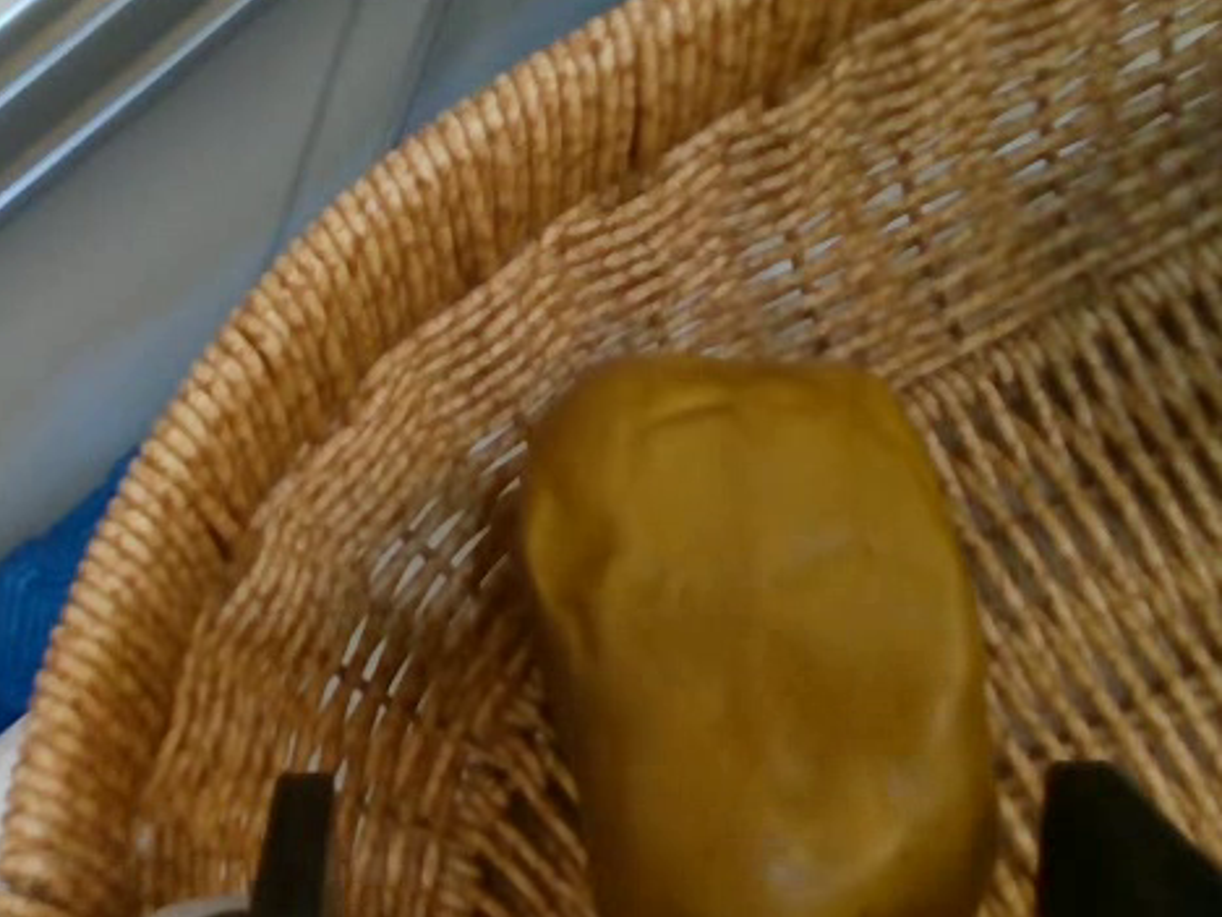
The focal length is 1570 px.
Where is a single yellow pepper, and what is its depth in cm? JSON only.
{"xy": [758, 732], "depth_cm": 18.1}
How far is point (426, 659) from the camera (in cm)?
23.1
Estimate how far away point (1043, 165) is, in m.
0.229
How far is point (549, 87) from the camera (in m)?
0.188
